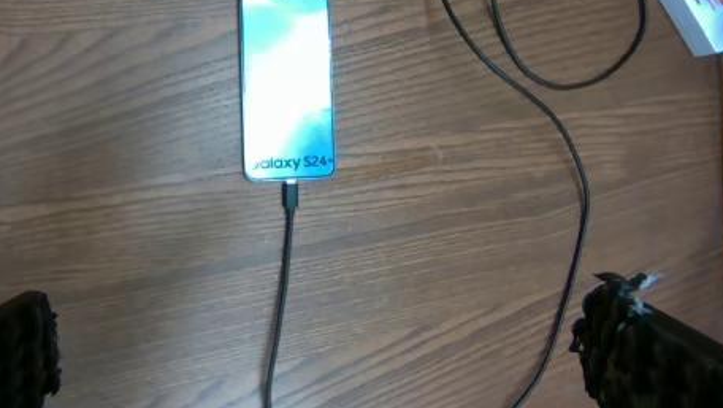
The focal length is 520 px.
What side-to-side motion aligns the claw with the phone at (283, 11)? 1.7 centimetres to the left or so.
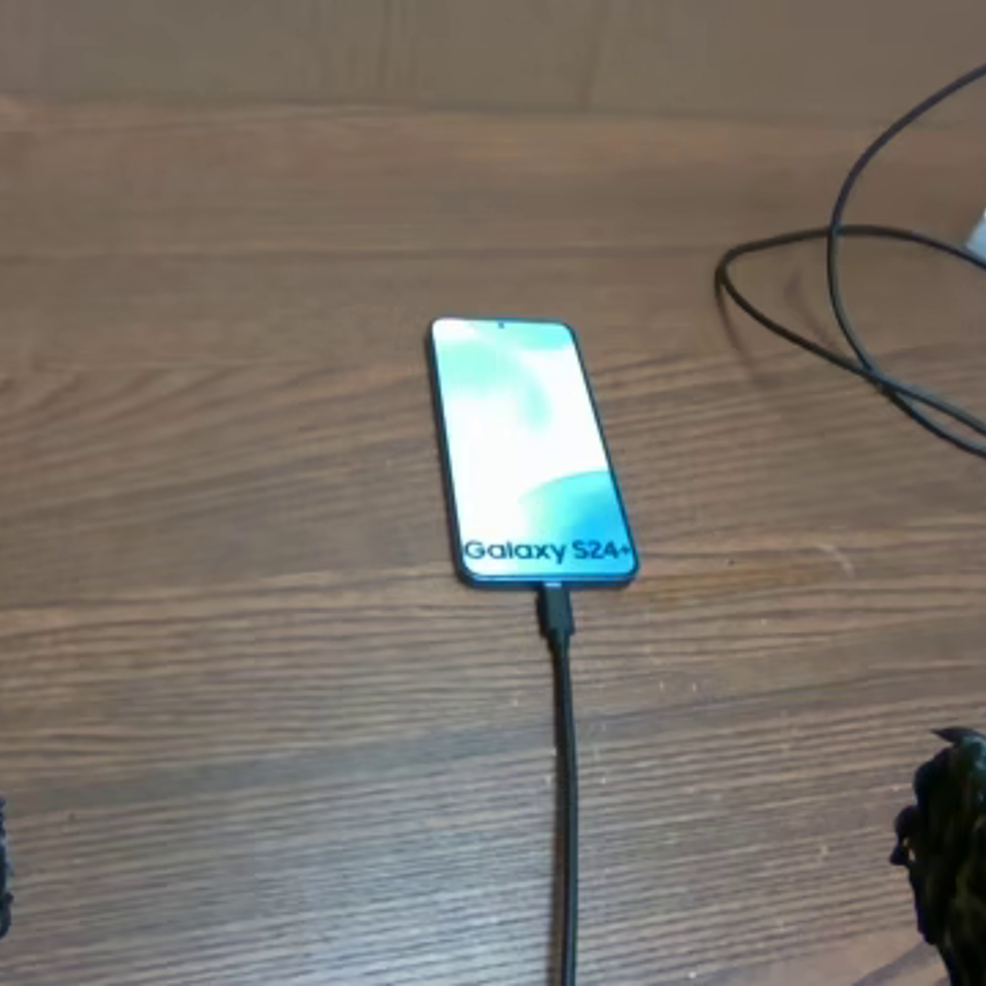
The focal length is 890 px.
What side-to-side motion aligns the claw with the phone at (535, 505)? 4.4 centimetres to the right or so.
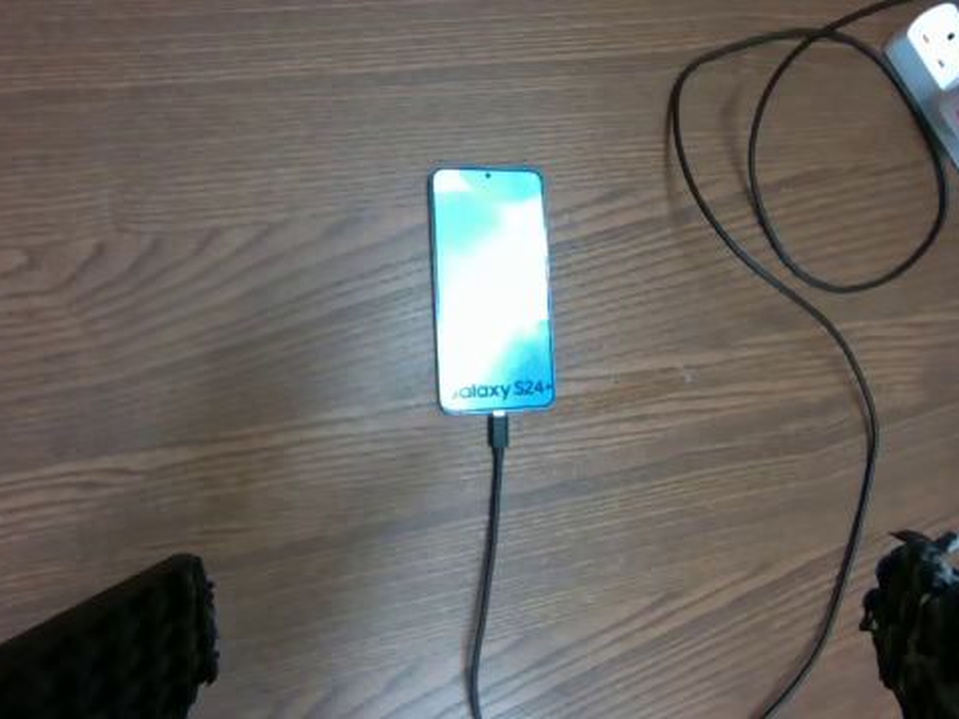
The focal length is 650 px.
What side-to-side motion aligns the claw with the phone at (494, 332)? 1.9 centimetres to the left or so.
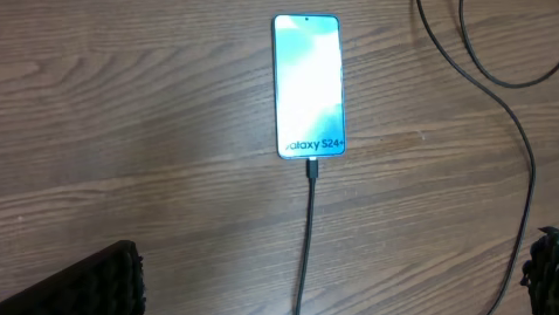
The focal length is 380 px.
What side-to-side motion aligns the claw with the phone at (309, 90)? 1.7 centimetres to the left or so.
